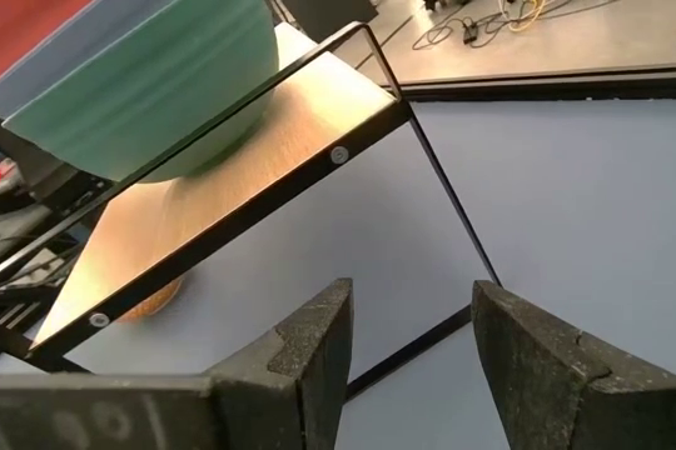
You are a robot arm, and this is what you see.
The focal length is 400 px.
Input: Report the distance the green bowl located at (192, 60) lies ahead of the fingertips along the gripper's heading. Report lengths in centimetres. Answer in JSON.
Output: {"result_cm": 10.2}
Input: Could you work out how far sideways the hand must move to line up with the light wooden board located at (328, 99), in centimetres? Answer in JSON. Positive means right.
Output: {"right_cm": -3.9}
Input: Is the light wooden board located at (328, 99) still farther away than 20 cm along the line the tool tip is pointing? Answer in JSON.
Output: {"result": false}
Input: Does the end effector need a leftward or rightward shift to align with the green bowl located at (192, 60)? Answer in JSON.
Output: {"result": "left"}
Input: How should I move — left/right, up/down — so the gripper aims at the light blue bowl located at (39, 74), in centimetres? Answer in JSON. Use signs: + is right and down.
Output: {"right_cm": -14.9, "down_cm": -5.7}
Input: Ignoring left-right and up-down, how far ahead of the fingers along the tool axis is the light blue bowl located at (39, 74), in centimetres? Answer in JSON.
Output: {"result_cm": 7.7}
